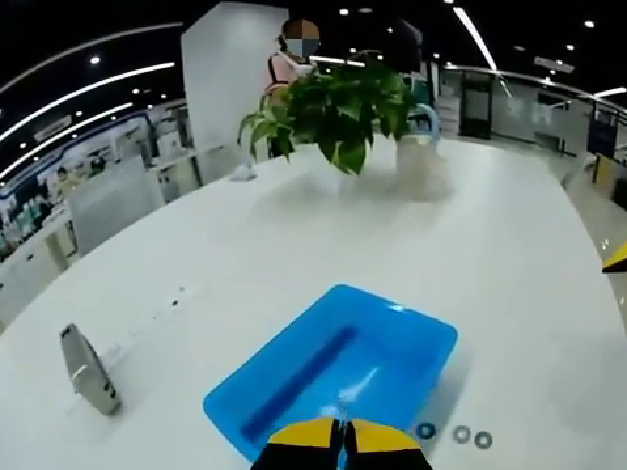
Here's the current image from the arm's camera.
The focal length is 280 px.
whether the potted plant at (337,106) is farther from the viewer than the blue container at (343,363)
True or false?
true
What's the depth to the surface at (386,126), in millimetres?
about 541 mm
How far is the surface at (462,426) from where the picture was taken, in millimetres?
about 154 mm
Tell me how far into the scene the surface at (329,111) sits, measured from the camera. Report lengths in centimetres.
about 51.8 cm
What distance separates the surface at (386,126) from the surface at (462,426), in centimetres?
about 54.5 cm
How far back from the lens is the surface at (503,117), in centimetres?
about 436.9 cm
